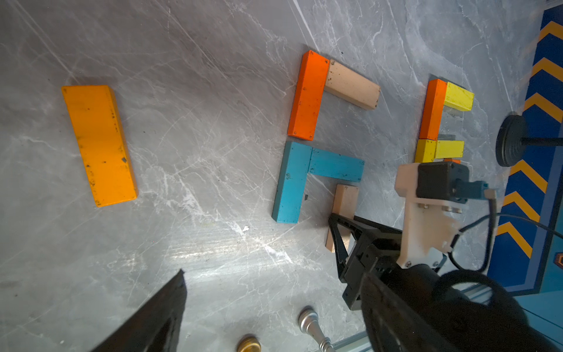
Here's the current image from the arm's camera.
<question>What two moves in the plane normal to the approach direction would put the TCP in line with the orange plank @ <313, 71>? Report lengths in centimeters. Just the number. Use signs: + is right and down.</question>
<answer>4.4, -8.3</answer>
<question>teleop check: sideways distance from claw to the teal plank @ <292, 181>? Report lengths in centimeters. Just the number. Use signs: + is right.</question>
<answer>2.0</answer>
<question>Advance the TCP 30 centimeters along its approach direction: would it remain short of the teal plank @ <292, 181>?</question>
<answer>no</answer>
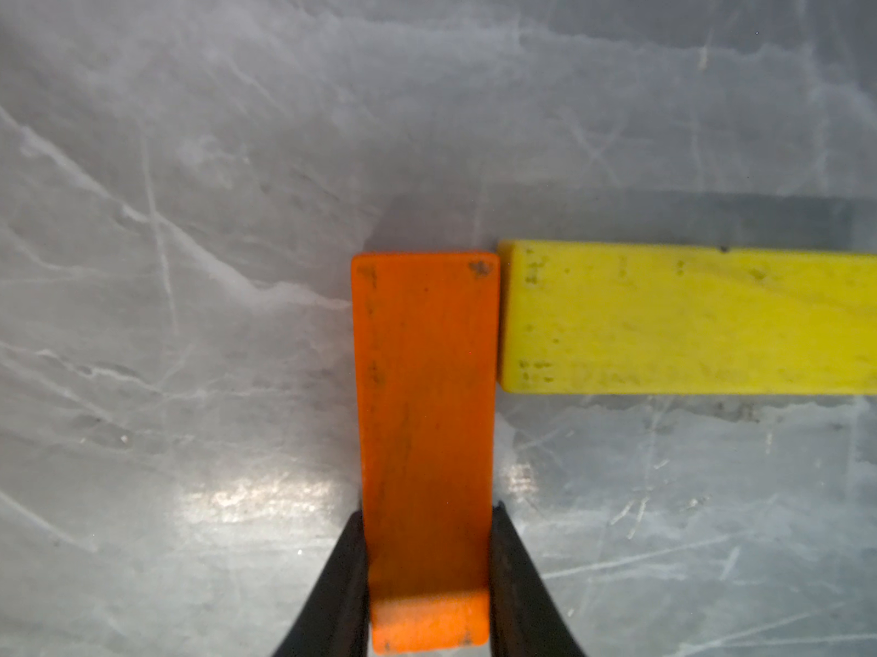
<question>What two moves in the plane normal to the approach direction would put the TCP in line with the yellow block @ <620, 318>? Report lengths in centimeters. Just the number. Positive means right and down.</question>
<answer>3.8, -5.5</answer>
